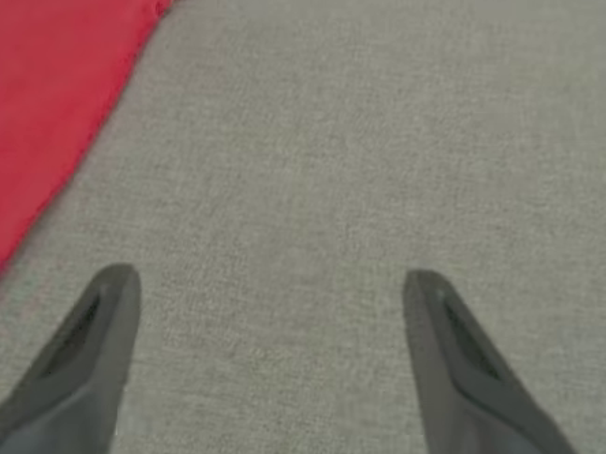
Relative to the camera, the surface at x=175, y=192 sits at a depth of 27.1 centimeters.
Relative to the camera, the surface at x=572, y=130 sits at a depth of 31.6 centimeters.
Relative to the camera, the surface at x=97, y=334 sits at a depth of 8.7 centimeters.
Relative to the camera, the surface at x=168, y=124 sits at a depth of 29.9 centimeters.
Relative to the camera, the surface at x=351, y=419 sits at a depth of 21.6 centimeters.
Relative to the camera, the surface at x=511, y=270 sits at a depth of 25.8 centimeters.
